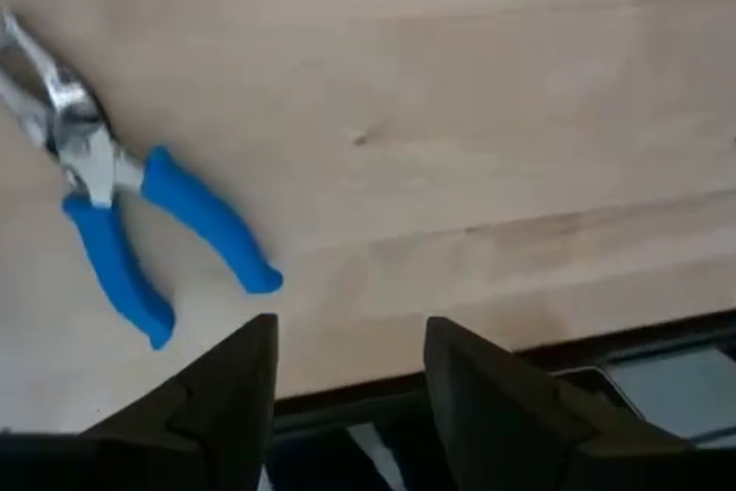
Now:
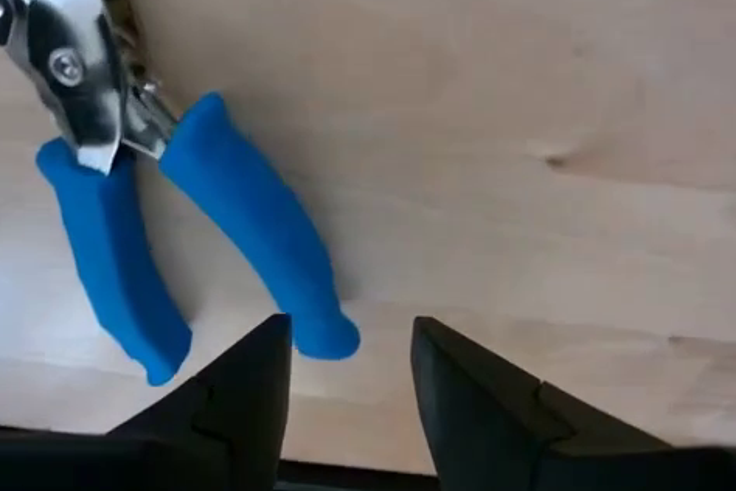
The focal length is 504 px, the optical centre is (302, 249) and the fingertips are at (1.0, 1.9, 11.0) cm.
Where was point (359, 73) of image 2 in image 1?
[235, 115]
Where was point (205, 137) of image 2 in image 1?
[163, 168]
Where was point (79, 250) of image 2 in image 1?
[97, 262]
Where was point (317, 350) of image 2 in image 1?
[257, 288]
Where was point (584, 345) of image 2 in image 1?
[417, 250]
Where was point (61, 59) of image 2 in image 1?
[75, 142]
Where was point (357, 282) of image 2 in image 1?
[273, 244]
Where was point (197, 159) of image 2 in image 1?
[163, 182]
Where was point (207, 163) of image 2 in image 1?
[168, 183]
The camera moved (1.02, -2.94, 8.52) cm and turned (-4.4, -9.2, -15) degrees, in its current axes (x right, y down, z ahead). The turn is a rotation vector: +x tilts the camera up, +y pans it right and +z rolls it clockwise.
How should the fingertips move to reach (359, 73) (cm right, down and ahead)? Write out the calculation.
Same point in image 1: (235, 115)
Lens distortion: small
Without the rotation = (235, 115) rotated by (4.4, 9.2, 15) degrees = (358, 71)
Parallax in y = 71 - 73 = -2 px, too small to triangulate
Depth ~ 11.2 cm
Right of the camera = (x - centre x) * depth / focal length = (359 - 302) * 11.2 / 504 = 1.3 cm
Down from the camera = (y - centre y) * depth / focal length = (73 - 249) * 11.2 / 504 = -3.9 cm
From the fingertips = (right, down, depth) - fingertips = (1.3, -3.9, 11.2) - (1.0, 1.9, 11.0) = (0.3, -5.8, 0.2) cm
Between the fingers? no
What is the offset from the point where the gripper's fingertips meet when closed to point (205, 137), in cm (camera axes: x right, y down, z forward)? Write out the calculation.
Same point in image 1: (163, 168)
Lens distortion: small
Without the rotation = (163, 168) rotated by (4.4, 9.2, 15) degrees = (275, 108)
Parallax in x = 275 - 205 = 70 px
Pixels from centre = 275 - 302 = -27 px
Depth = (focal length * move right - pixels from centre * move ahead) / parallax = (504 * 1.02 - (-27) * 8.52) / 70 = (514.08 - (-230.04)) / 70 = 744.12 / 70 = 10.6 cm
Right of the camera = (x - centre x) * depth / focal length = (205 - 302) * 10.6 / 504 = -2.0 cm
Down from the camera = (y - centre y) * depth / focal length = (137 - 249) * 10.6 / 504 = -2.4 cm
From the fingertips = (right, down, depth) - fingertips = (-2.0, -2.4, 10.6) - (1.0, 1.9, 11.0) = (-3.0, -4.3, -0.4) cm
Between the fingers? no
